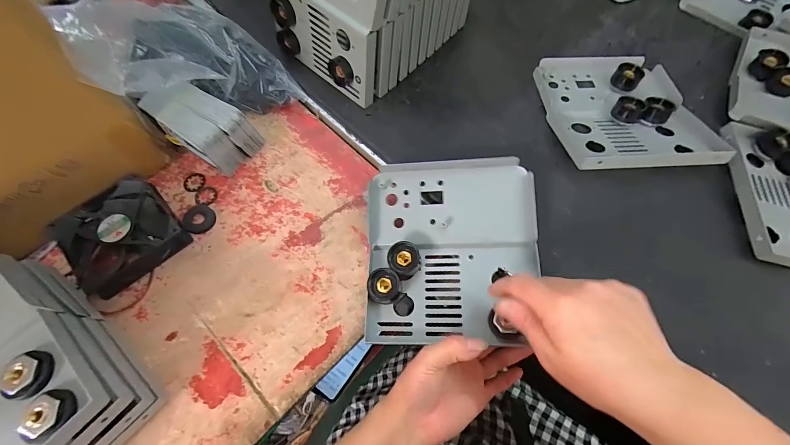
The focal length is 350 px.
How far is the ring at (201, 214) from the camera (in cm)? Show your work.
Opposite edges: (181, 219), (216, 219)
Physical size ~ 3.6 cm
Size in pixels = 216 - 181 = 35 px
Distance = focal length * physical size / size in pixels = 350 * 3.6 / 35 = 36.0 cm
